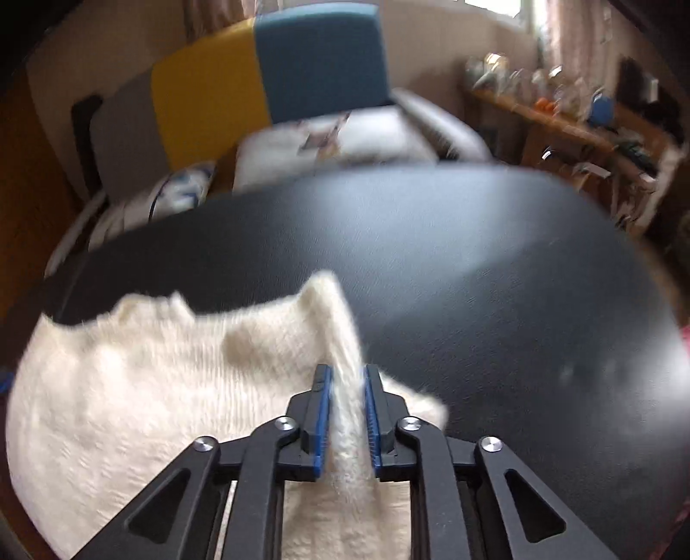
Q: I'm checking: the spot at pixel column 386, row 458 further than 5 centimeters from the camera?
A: yes
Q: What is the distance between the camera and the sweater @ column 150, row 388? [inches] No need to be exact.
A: 6 inches
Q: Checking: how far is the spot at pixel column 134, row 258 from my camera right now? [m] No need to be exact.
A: 0.29 meters
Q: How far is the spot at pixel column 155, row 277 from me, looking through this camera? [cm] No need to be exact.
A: 26 centimeters
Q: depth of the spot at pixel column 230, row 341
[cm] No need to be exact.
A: 16 centimeters
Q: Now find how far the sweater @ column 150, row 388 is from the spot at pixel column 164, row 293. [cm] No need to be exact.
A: 12 centimeters
